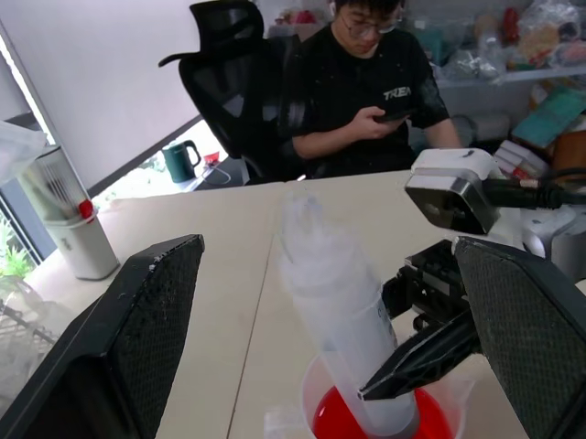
Q: depth of the spot at pixel (136, 312)
A: 2.6 inches
Q: depth of the spot at pixel (341, 61)
A: 38.5 inches
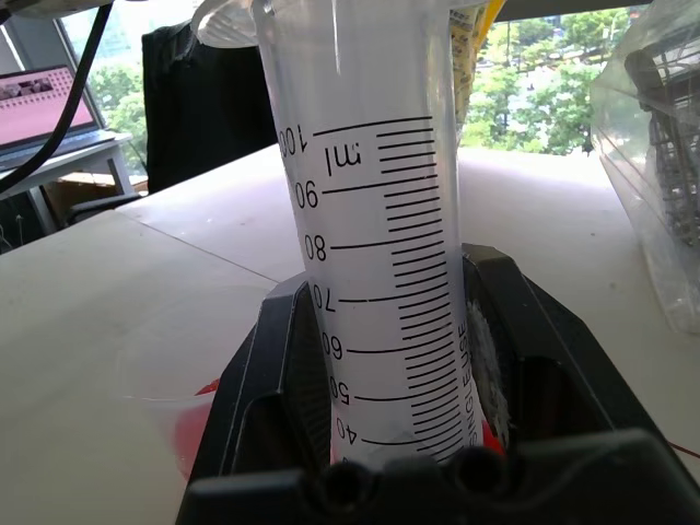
Q: depth of the spot at pixel (602, 146)
A: 11.8 inches
Q: depth of the spot at pixel (325, 57)
A: 2.8 inches
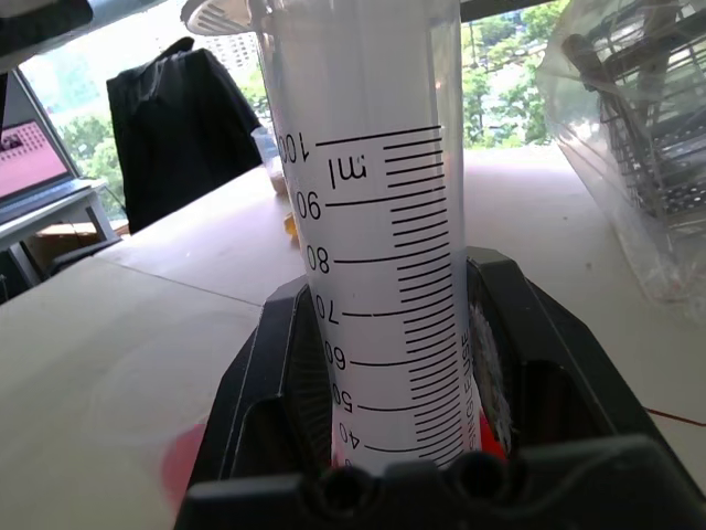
Q: depth of the spot at pixel (131, 163)
A: 37.7 inches
Q: depth of the spot at pixel (380, 122)
A: 2.8 inches
